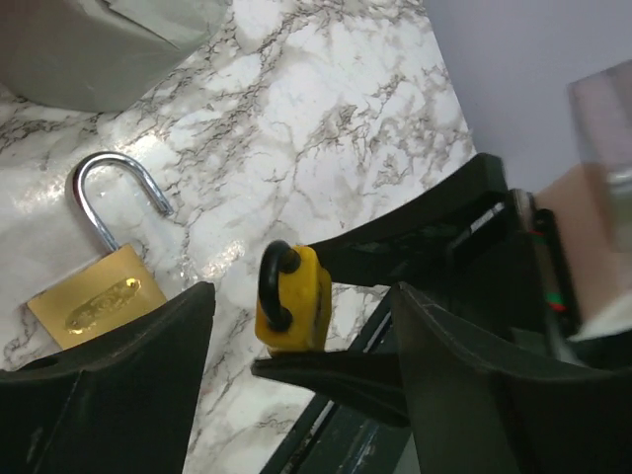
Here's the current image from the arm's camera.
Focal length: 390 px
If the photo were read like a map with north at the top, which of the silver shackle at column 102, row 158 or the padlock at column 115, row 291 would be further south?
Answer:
The padlock.
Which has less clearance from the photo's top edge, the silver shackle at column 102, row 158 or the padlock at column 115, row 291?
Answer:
The silver shackle.
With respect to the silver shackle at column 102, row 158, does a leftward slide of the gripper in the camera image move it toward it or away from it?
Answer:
Toward it.
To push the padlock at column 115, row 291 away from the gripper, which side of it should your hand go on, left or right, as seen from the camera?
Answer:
Right.
